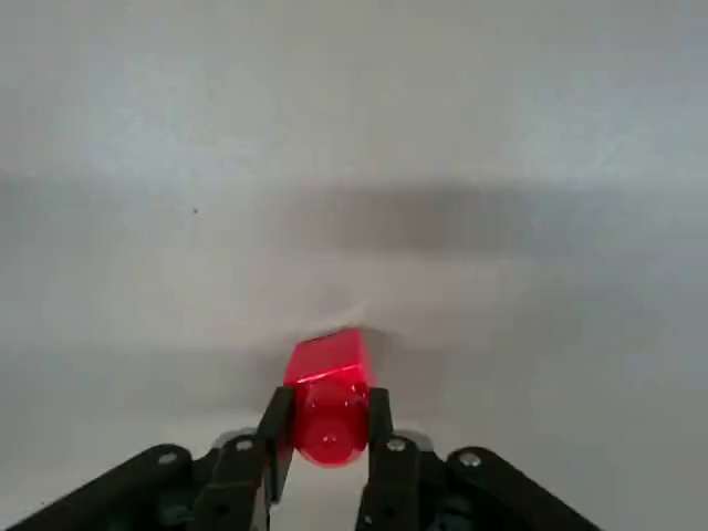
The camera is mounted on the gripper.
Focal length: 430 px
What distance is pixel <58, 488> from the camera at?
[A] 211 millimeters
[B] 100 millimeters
[A] 211 millimeters
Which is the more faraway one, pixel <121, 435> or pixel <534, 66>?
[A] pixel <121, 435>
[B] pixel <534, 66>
[A] pixel <121, 435>
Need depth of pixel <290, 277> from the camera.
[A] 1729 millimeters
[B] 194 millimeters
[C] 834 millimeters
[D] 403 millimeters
[B] 194 millimeters
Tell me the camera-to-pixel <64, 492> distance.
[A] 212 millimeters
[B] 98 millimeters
[A] 212 millimeters
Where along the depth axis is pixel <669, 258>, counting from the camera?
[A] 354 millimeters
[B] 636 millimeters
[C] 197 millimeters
[C] 197 millimeters
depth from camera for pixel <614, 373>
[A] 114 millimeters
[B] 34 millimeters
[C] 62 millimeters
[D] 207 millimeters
[D] 207 millimeters
